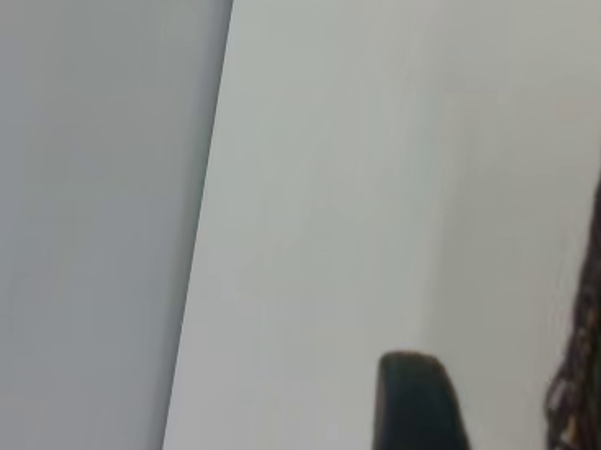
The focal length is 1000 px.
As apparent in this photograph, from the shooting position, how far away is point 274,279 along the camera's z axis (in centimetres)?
62.8

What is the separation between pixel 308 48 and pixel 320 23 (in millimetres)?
17

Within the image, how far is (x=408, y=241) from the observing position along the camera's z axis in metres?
0.577

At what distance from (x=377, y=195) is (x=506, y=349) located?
11.7 cm

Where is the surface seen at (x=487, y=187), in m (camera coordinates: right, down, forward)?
(0.101, -0.021, 0.553)

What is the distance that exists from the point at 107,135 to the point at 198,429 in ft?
0.661

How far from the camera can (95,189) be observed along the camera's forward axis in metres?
0.656

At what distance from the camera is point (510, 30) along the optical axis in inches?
21.89

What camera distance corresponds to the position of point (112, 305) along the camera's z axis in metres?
0.681

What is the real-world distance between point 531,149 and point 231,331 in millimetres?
223

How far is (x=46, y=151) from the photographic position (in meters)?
0.621

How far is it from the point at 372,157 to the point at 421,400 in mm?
489

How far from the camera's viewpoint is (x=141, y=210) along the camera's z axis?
0.690 metres

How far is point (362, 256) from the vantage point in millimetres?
593

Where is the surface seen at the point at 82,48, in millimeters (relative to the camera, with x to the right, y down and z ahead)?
(-139, -113, 632)

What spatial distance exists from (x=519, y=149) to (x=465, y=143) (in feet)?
0.105

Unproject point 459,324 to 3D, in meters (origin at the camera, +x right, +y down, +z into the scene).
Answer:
(0.086, 0.054, 0.553)

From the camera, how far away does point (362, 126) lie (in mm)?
604
